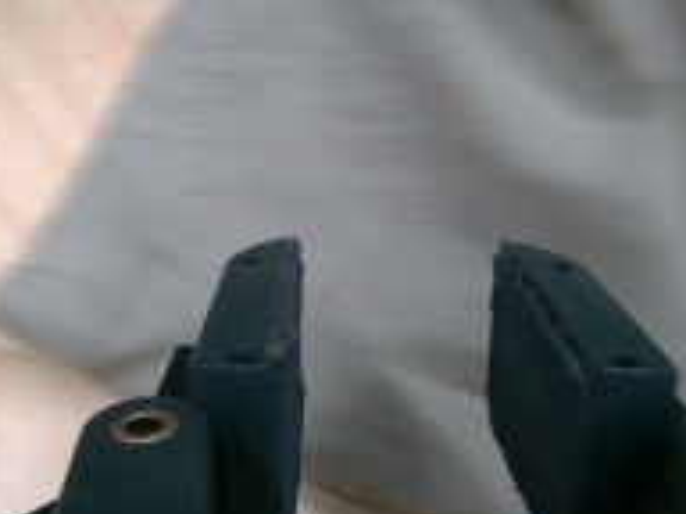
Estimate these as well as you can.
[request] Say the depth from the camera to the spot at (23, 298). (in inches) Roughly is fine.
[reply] 7 inches
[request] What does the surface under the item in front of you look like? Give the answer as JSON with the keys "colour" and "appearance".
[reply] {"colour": "pale pinkish beige", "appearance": "light, wood-like surface"}
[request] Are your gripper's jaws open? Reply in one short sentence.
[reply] Yes, there is a clear gap between the jaws.
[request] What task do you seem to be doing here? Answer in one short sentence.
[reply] I seem to be reaching toward a piece of grey cloth, perhaps to grasp or fold it.
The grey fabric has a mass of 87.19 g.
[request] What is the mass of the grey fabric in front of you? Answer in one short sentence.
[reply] The grey fabric has a mass of 87.19 g.
